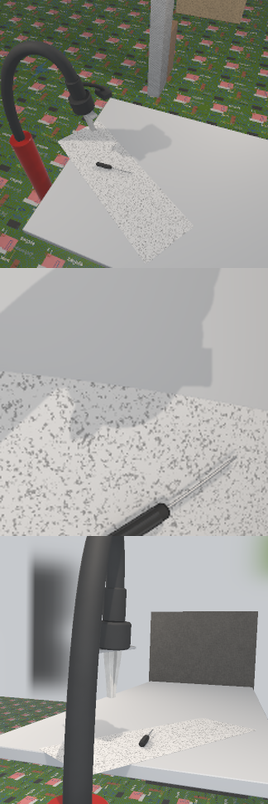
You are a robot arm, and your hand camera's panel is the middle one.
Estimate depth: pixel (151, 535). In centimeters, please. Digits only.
26.8

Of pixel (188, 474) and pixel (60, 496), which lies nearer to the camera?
pixel (60, 496)

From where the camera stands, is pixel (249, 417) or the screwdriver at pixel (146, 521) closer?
screwdriver at pixel (146, 521)

